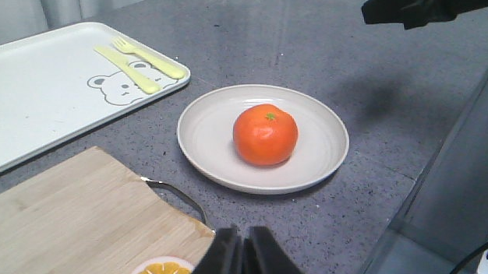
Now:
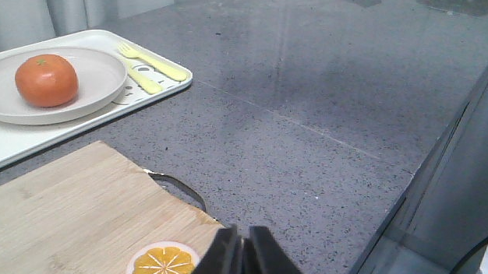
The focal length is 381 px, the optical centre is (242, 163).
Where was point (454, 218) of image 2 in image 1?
[451, 208]
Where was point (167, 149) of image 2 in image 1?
[165, 153]
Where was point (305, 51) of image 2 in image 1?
[305, 45]
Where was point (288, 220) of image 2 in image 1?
[289, 230]
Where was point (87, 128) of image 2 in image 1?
[84, 131]
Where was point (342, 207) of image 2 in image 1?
[343, 216]
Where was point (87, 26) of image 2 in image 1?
[81, 18]
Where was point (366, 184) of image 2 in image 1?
[368, 191]
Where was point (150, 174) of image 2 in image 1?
[147, 182]
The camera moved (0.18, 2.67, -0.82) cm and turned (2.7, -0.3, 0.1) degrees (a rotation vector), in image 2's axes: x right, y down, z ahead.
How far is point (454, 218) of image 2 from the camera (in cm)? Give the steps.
Match in image 1: (451, 208)
Lens distortion: small
Without the rotation = (451, 208) rotated by (-2.7, 0.3, -0.1) degrees = (455, 226)
Disparity in y = 226 - 218 = 8 px, too small to triangulate
Estimated depth ≈ 120.9 cm
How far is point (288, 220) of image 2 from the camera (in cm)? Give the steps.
Match in image 1: (289, 230)
Lens distortion: small
Without the rotation = (289, 230) rotated by (-2.7, 0.3, -0.1) degrees = (292, 249)
Disparity in y = 249 - 220 = 29 px
Pixels from centre = 249 - 163 = 86 px
Depth = (focal length × move down - pixels from centre × move ahead) / disparity = (381 × 2.67 - 86 × (-0.82)) / 29 = (1017.27 - (-70.52)) / 29 = 1087.79 / 29 = 37.5 cm
